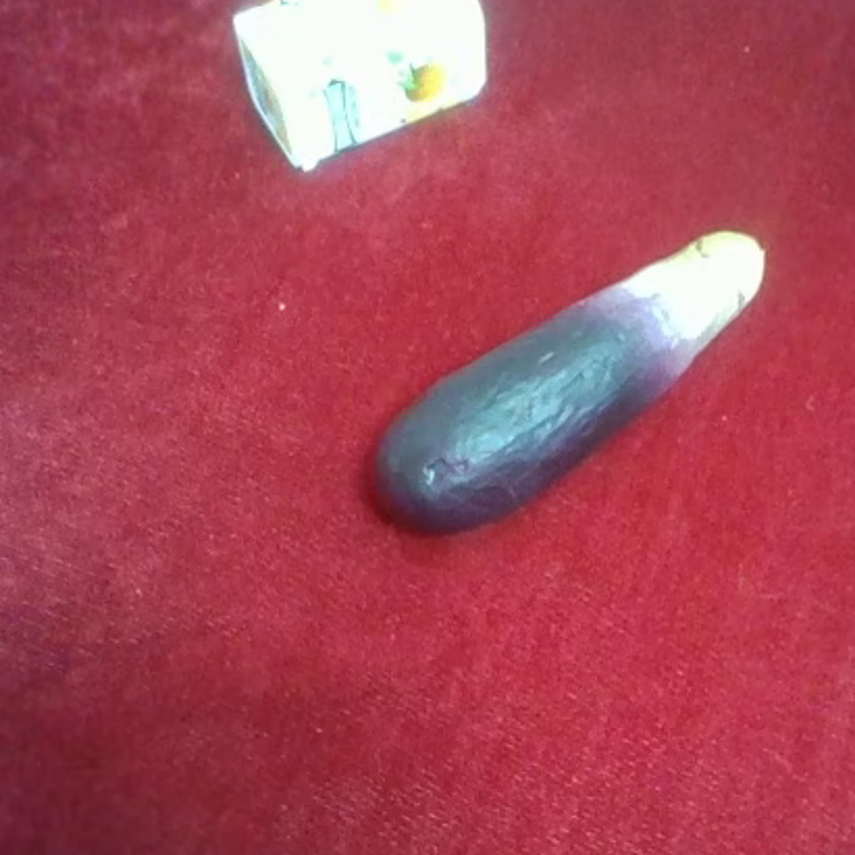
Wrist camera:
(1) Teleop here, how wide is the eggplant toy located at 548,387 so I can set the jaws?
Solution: roughly 3.9 cm
